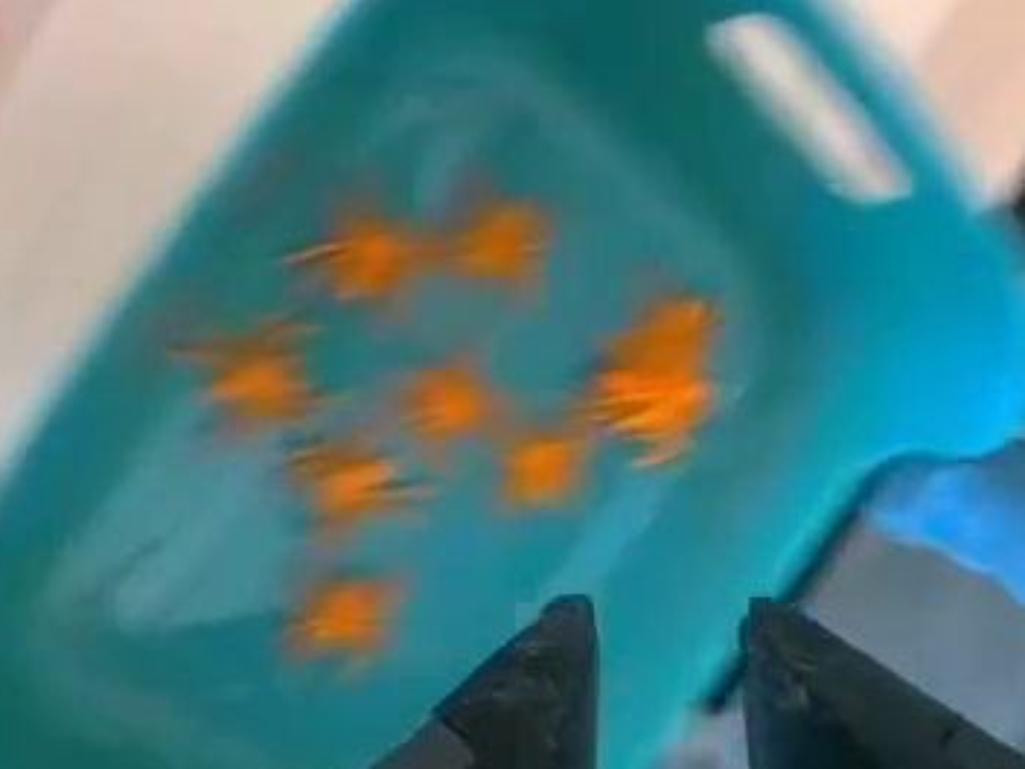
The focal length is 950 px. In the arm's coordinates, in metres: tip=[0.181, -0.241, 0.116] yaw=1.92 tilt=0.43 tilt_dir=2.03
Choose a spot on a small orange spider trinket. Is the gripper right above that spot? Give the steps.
Small orange spider trinket: at (347, 604)
Where the gripper would land: (412, 418)
Offset right in the image ≈ -0.018 m
Offset up in the image ≈ -0.043 m
Image right, in the arm's axes = (cos(yaw), sin(yaw)) = (cos(1.92), sin(1.92)) = (-0.342, 0.940)
Image up, in the arm's axes = (-sin(yaw), cos(yaw)) = (-0.940, -0.342)
Move = offset right × image right + offset up × image up = -0.018 × (-0.342, 0.940) + (-0.043) × (-0.940, -0.342) = (0.047, -0.002) m
Target = tip + move = (0.181, -0.241) + (0.047, -0.002) = (0.228, -0.243) m
Distance to move = √(0.047² + (-0.002)²) = 0.047 m
Lined up (within 0.02 m)? 0.047 ≥ 0.02, so no
